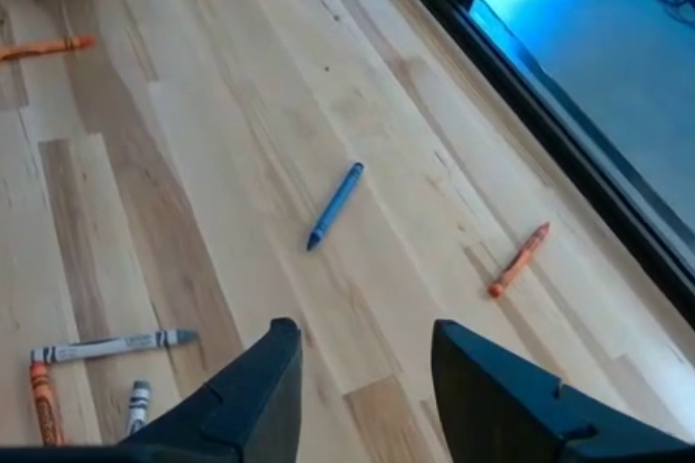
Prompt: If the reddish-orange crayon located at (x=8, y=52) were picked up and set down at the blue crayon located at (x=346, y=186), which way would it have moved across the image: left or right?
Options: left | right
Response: right

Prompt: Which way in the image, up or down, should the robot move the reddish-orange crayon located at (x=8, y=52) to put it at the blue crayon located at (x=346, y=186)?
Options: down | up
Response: down

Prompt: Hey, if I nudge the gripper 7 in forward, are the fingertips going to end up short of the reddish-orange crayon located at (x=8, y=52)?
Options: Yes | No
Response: Yes

